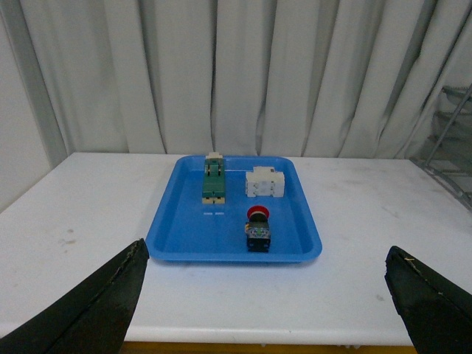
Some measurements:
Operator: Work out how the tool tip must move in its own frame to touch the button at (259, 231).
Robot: Right by 0.028m, down by 0.224m, forward by 0.278m.
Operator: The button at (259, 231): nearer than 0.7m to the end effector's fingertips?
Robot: Yep.
